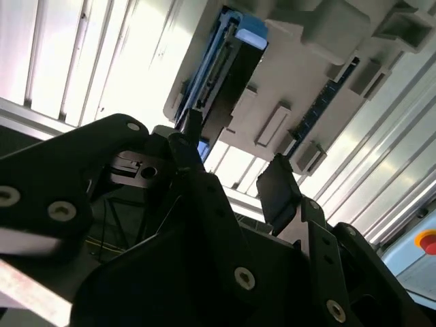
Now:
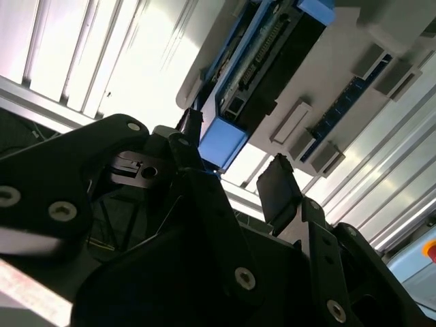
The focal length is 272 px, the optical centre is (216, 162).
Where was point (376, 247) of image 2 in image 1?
[371, 241]
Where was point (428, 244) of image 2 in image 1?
[419, 235]
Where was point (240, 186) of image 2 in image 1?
[232, 187]
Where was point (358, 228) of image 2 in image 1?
[352, 223]
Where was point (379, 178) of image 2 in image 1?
[367, 172]
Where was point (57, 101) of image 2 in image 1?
[56, 119]
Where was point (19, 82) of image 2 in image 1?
[21, 104]
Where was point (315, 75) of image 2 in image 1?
[291, 80]
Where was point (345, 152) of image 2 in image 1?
[328, 151]
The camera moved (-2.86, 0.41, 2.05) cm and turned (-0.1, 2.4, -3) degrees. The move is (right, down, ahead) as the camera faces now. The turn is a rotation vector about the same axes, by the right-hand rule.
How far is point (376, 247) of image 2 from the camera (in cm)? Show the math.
Same point in image 1: (371, 241)
Lens distortion: small
Without the rotation = (371, 241) rotated by (0.1, -2.4, 3) degrees = (352, 246)
Parallax in x = 352 - 376 = -24 px
Pixels from centre = 352 - 216 = 136 px
Depth = (focal length * move right - pixels from centre * move ahead) / parallax = (272 * (-2.86) - 136 * 2.05) / (-24) = (-777.92 - 278.8) / (-24) = -1056.72 / (-24) = 44.0 cm
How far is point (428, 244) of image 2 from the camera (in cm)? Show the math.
Same point in image 1: (419, 235)
Lens distortion: small
Without the rotation = (419, 235) rotated by (0.1, -2.4, 3) degrees = (398, 242)
Parallax in x = 398 - 428 = -30 px
Pixels from centre = 398 - 216 = 182 px
Depth = (focal length * move right - pixels from centre * move ahead) / parallax = (272 * (-2.86) - 182 * 2.05) / (-30) = (-777.92 - 373.1) / (-30) = -1151.02 / (-30) = 38.4 cm
